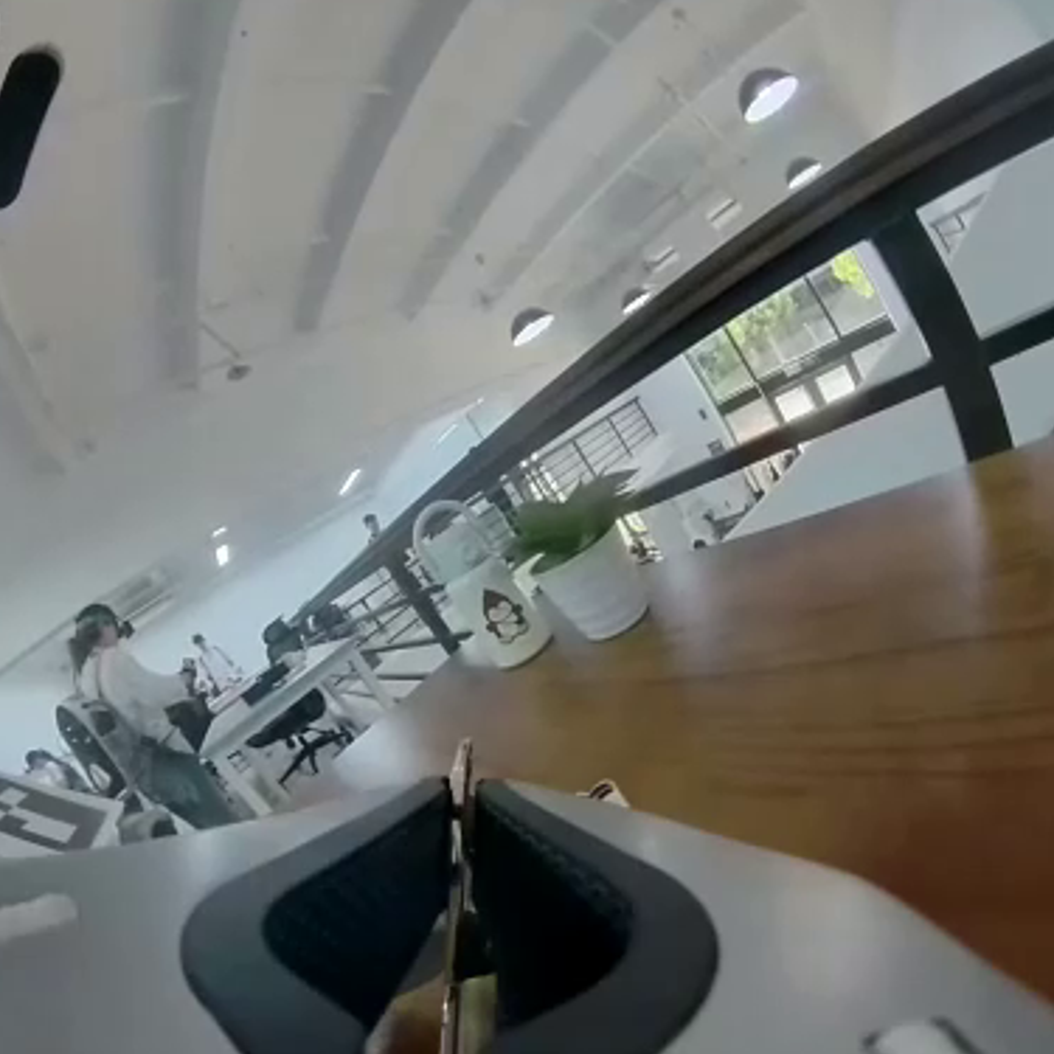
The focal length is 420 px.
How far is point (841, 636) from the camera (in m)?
0.21
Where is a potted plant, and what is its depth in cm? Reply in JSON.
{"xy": [583, 569], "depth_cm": 38.8}
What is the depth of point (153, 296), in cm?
237.2
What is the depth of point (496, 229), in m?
3.80
